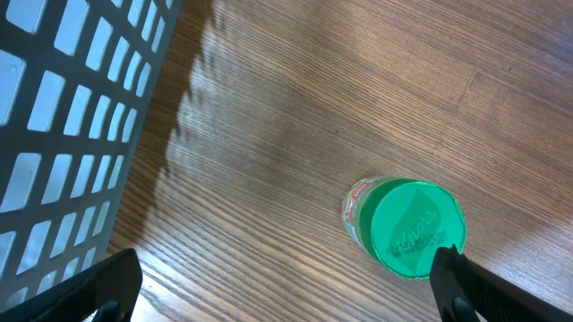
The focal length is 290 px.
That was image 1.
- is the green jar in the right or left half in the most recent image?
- Right.
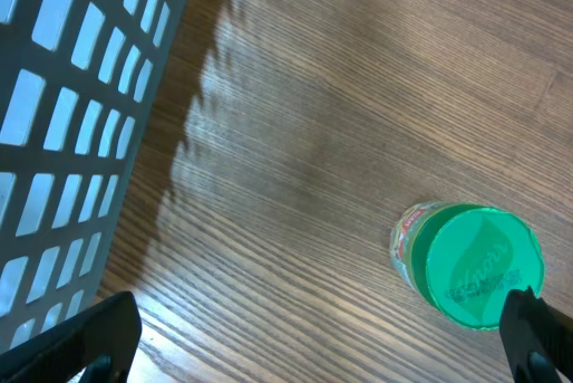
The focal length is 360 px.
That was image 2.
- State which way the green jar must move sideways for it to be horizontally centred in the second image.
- Left.
